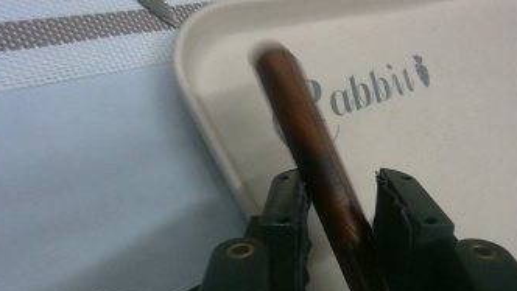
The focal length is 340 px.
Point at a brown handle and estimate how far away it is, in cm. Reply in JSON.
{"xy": [323, 187], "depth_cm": 9.2}
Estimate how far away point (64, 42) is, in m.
0.116
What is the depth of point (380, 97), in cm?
16.1
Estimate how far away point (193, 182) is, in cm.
11.6
